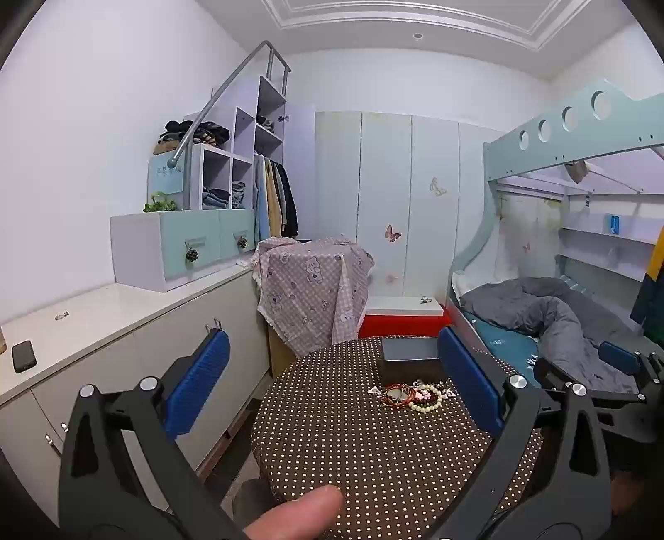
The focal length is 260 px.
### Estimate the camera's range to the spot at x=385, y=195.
approx. 189 cm

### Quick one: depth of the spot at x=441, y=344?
approx. 10 cm

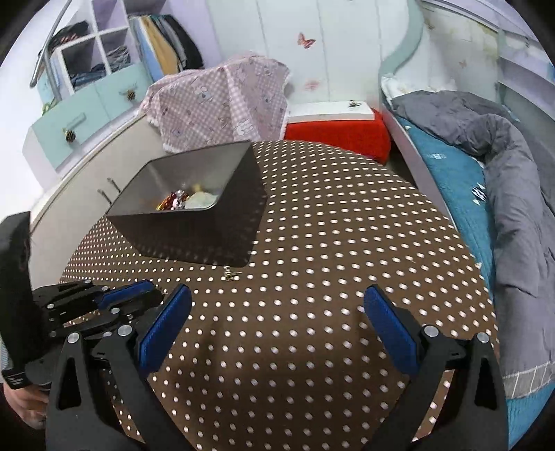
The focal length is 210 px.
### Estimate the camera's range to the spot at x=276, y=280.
approx. 16 cm

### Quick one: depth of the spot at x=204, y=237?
approx. 15 cm

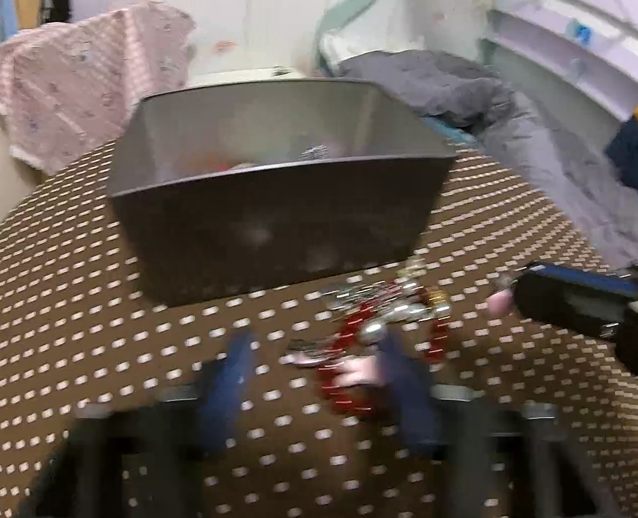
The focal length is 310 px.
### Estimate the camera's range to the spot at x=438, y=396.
approx. 7 cm

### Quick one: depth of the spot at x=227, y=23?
approx. 110 cm

